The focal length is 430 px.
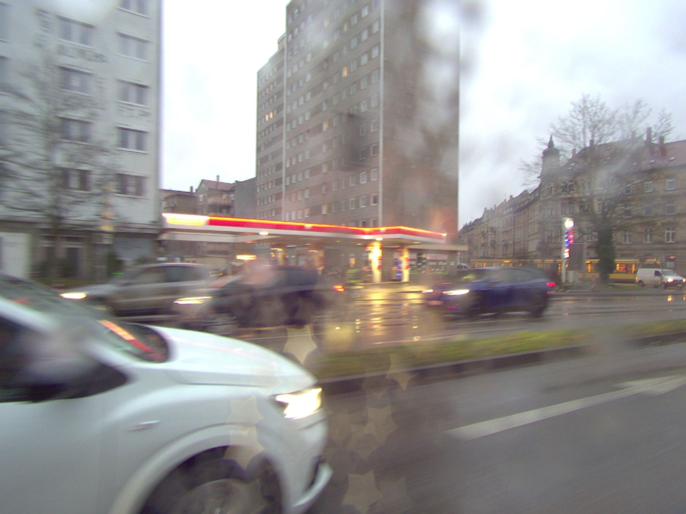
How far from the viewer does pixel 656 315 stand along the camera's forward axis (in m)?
9.54

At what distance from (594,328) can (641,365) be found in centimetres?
183

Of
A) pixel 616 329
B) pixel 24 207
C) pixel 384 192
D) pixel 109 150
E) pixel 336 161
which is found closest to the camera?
pixel 336 161

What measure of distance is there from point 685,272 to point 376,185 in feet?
151

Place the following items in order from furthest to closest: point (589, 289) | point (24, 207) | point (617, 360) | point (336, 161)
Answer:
point (589, 289) → point (24, 207) → point (617, 360) → point (336, 161)

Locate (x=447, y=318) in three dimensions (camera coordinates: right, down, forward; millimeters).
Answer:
(3152, 1778, 12828)

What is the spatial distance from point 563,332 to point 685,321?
4.85 metres

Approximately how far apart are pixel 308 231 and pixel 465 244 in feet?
98.7

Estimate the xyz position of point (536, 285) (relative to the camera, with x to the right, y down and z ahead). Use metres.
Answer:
(6.37, 0.90, 14.03)

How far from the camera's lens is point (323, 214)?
58.2 meters

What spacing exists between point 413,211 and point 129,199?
1292 inches

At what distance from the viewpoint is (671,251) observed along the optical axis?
60.5 metres

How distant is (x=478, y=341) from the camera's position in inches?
275

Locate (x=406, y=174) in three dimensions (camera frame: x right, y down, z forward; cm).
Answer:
(746, -929, 5027)

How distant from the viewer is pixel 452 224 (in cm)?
5465

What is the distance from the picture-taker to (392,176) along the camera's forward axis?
162 ft

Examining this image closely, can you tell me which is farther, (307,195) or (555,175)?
(555,175)

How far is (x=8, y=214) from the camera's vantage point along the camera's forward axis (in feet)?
75.8

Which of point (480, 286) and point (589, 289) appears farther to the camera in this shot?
point (589, 289)

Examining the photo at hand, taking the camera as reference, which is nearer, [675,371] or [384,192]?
[675,371]

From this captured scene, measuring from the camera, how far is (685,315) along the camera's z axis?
12484mm

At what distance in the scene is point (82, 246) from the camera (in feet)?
82.2

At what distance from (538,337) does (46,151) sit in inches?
858
